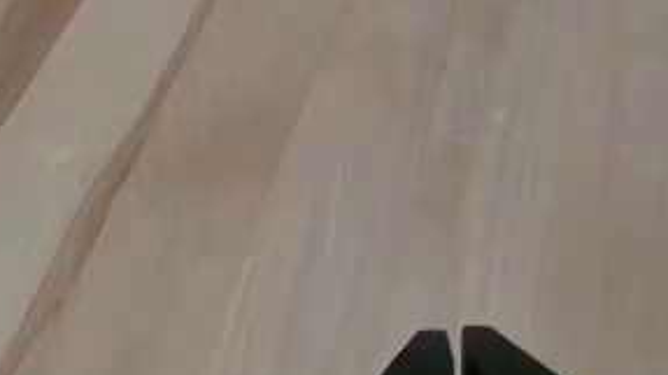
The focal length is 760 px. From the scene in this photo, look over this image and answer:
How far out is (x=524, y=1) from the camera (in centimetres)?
31.6

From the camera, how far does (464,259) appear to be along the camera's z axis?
245 mm

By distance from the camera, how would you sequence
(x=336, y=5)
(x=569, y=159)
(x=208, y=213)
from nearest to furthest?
(x=208, y=213)
(x=569, y=159)
(x=336, y=5)

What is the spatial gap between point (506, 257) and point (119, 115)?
0.141 metres

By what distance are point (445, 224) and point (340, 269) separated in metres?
0.040

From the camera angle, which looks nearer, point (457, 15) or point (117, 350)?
point (117, 350)

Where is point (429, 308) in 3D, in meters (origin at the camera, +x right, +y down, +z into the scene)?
(0.030, 0.038, 0.235)

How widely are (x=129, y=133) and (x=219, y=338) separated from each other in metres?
0.083

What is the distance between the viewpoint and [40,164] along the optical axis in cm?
25.5

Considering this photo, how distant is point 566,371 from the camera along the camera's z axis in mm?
226

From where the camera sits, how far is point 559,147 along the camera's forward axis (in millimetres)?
274

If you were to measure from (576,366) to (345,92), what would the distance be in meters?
0.127

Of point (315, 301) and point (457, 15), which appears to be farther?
point (457, 15)

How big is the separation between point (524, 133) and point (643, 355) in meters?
0.090

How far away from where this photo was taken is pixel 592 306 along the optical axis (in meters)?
0.239

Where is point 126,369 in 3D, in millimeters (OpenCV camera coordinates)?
(-60, 53, 219)

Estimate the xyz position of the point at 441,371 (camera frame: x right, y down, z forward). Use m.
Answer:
(0.013, 0.022, 0.088)

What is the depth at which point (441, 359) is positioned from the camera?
92 mm

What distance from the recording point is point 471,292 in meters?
0.239

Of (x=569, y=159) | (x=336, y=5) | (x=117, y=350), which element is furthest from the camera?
(x=336, y=5)

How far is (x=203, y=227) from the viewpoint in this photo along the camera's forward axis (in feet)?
0.808

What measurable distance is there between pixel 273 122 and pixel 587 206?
0.115 m
